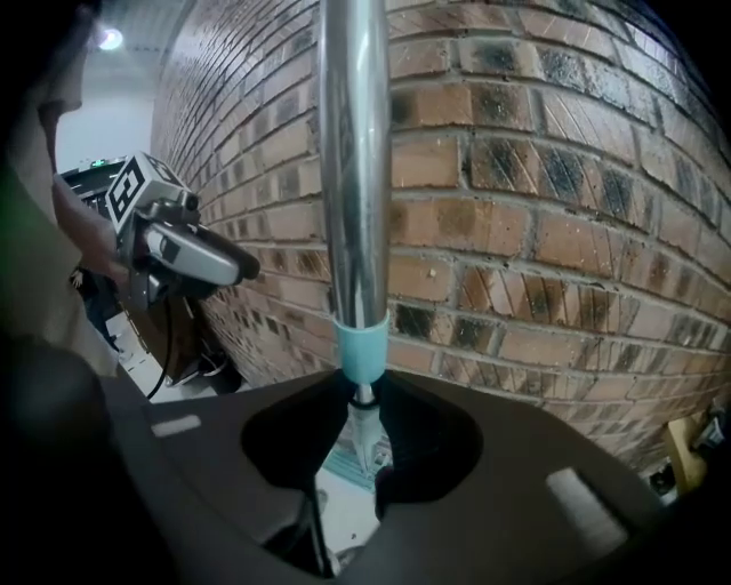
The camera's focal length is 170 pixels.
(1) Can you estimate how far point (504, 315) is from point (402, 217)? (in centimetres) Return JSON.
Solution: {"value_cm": 15.5}
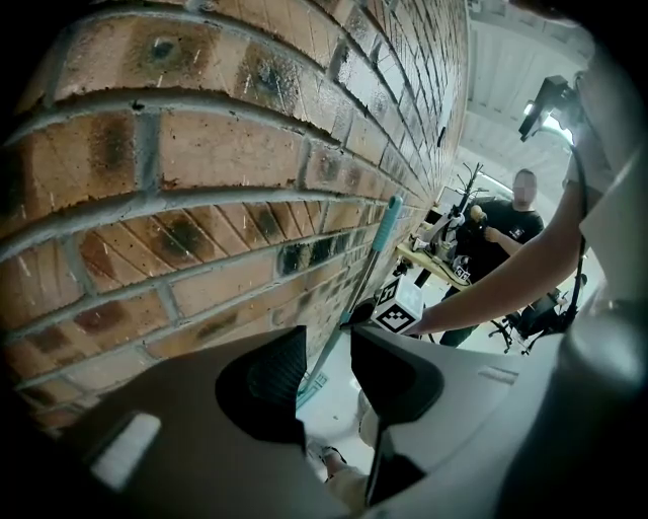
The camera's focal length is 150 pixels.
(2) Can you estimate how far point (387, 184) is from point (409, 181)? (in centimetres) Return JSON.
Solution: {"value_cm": 22.0}
